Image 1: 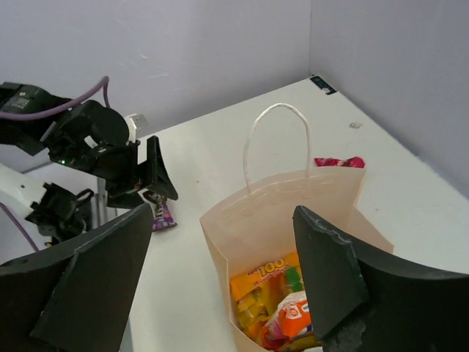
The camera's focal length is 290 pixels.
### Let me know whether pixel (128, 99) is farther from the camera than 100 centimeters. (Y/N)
N

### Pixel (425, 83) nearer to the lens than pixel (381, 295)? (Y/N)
N

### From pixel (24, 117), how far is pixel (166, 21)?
49.6 centimeters

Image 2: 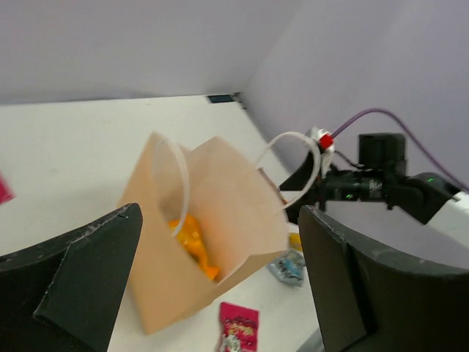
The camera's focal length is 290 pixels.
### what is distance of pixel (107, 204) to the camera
56.1 centimeters

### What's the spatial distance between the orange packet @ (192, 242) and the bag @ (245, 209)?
10.8 centimeters

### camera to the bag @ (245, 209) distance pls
45.1 centimeters

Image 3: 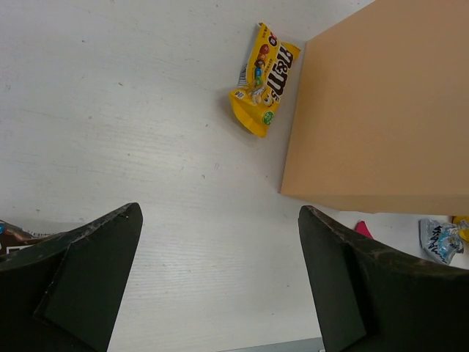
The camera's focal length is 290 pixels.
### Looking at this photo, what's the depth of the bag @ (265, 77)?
32.0 centimeters

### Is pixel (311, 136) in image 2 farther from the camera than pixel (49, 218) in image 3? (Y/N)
Y

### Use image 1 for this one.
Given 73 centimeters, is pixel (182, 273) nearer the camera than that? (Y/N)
Y

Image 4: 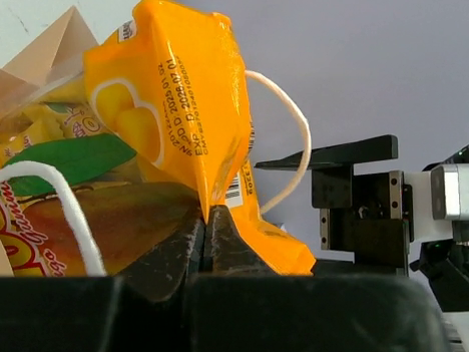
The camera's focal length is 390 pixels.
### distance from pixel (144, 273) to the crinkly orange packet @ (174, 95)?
7.2 centimeters

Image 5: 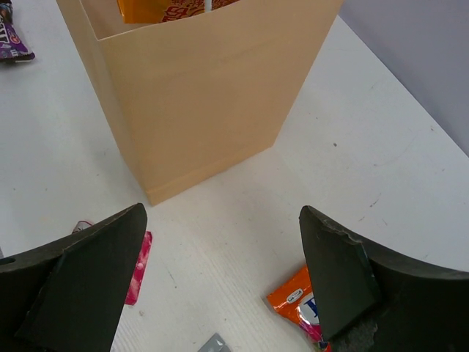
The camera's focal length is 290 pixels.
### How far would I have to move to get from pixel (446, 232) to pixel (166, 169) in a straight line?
43.9 centimeters

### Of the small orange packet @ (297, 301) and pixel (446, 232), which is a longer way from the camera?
Pixel (446, 232)

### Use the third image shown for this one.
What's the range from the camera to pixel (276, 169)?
35.3 centimeters

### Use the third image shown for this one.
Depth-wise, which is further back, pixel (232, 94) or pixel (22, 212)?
Pixel (232, 94)

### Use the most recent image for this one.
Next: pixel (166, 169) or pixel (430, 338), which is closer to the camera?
Pixel (430, 338)

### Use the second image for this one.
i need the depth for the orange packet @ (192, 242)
47.8 centimeters

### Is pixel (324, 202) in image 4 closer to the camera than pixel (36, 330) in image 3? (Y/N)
N

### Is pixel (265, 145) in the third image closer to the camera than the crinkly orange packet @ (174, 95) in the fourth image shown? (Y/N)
N

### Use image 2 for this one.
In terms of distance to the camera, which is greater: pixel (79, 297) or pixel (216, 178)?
Pixel (216, 178)

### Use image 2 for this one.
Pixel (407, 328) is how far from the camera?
6.1 centimeters

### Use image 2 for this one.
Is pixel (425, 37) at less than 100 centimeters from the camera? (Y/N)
Y

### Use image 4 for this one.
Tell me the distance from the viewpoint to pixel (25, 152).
16.6 centimeters

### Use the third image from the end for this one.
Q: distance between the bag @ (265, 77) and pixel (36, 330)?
30.4 centimeters

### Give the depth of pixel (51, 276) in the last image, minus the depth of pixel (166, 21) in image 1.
-64.2 centimeters

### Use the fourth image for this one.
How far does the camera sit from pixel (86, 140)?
15.6 centimeters

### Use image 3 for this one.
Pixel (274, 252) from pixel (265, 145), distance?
13.0 centimeters

